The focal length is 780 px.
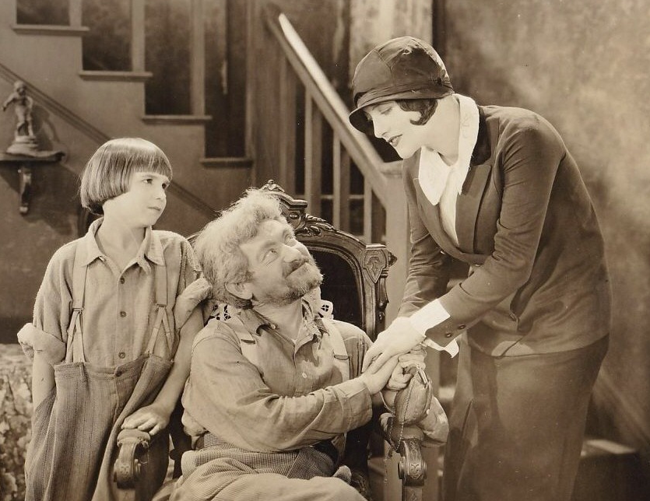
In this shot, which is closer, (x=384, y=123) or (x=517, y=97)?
(x=384, y=123)

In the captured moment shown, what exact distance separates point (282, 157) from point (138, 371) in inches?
35.0

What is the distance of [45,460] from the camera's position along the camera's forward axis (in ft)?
6.86

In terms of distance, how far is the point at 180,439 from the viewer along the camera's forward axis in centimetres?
216

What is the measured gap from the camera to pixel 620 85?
7.90 ft

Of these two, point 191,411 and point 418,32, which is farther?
point 418,32

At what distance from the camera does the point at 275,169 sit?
256 cm

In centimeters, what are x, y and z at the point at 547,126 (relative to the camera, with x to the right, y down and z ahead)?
(58, -33, 205)

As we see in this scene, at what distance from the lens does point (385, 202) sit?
2.60 meters

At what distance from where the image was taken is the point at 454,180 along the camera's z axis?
6.81 feet

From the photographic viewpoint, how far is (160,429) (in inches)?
79.3

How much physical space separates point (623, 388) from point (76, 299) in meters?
1.65

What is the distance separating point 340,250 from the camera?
2.39 metres

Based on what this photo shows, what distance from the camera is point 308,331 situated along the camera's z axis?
2.06m

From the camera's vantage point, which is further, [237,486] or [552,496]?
[552,496]

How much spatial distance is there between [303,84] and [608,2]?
99cm

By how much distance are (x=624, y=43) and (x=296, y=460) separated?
62.8 inches

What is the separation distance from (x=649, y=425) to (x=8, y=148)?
7.23 ft

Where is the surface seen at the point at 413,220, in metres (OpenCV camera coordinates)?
(0.25, -0.09, 2.24)

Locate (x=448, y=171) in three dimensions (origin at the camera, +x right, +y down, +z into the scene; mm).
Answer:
(330, -211, 2080)

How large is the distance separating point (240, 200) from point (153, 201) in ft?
0.77
